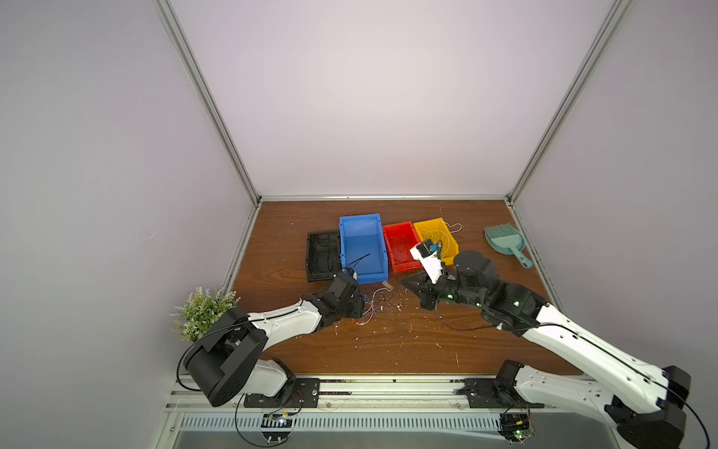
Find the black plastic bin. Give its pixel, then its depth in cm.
(324, 249), 106.7 cm
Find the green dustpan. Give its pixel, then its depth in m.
(499, 237), 1.084 m
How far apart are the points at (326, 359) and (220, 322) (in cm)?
44.7
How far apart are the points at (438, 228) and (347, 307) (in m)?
0.502
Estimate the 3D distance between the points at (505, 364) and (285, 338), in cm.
55.8
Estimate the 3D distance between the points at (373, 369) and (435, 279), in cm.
38.4
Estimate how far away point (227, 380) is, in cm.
42.1
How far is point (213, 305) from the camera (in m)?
0.753
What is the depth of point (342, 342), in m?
0.846
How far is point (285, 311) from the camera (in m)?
0.565
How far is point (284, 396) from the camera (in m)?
0.664
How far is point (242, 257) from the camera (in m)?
1.065
